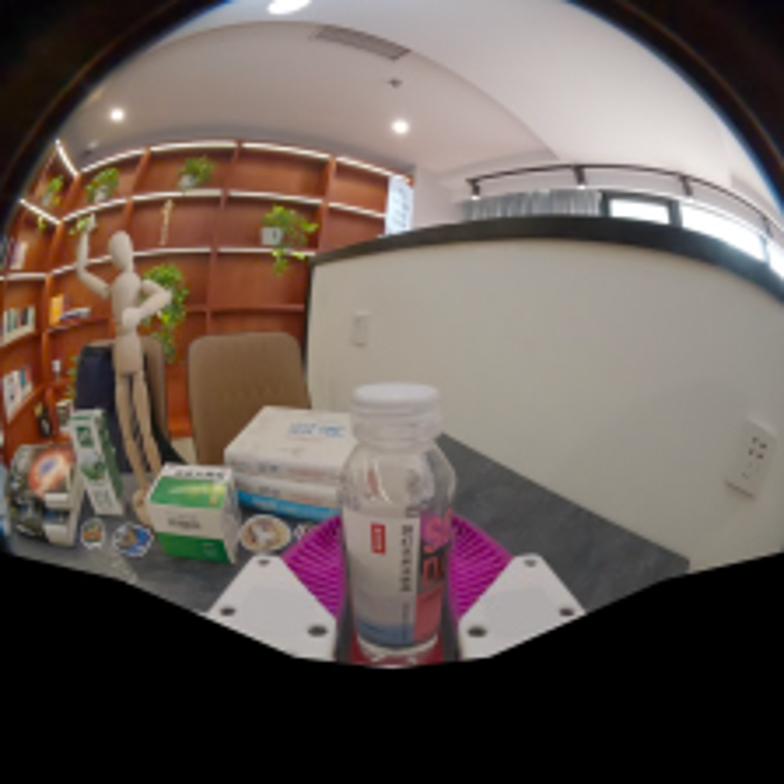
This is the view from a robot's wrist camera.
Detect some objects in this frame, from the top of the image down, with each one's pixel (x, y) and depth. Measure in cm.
1. green potted plant: [194, 173], 133.8 cm
2. green potted plant: [285, 229], 183.7 cm
3. green potted plant: [162, 274], 147.4 cm
4. white wall socket: [362, 320], 85.9 cm
5. brown chair: [152, 355], 69.2 cm
6. brown chair: [232, 376], 84.7 cm
7. book: [313, 446], 35.3 cm
8. green and white box: [194, 512], 21.4 cm
9. round sticker: [264, 533], 29.2 cm

